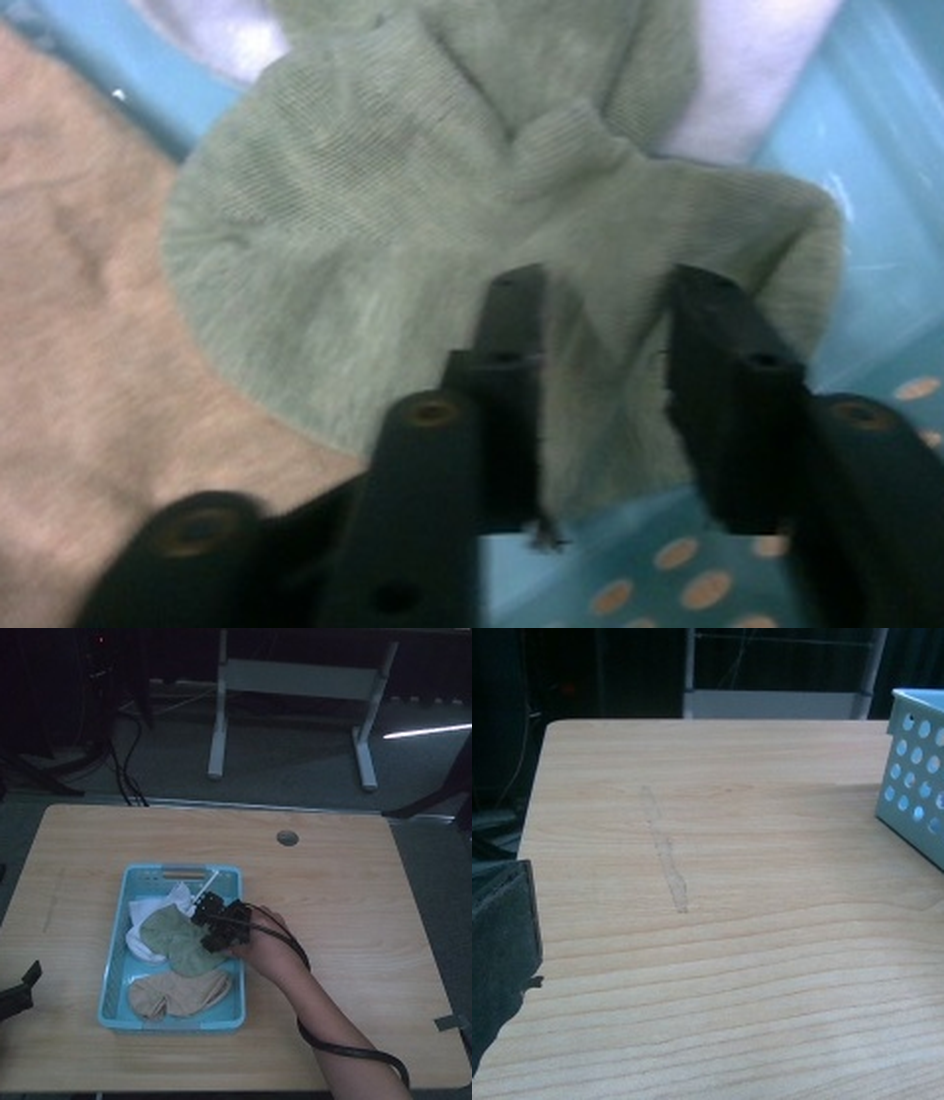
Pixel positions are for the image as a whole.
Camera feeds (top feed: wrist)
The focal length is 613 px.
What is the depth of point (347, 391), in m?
0.12
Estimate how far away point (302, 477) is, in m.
0.12
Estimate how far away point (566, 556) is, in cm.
13.6
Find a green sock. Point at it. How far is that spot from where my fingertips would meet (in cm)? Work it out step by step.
Where the fingertips would meet: pixel (595, 326), depth ≈ 11.2 cm
Green sock: pixel (487, 219), depth ≈ 11.1 cm
Forward = object depth - fingertip depth = 11.1 - 11.2 = -0.1 cm
Right of the fingertips ≈ -2.0 cm
Down from the fingertips ≈ -1.9 cm
Total distance = √(forward² + right² + down²) = √((-0.1)² + (-2.0)² + (-1.9)²) = 2.8 cm
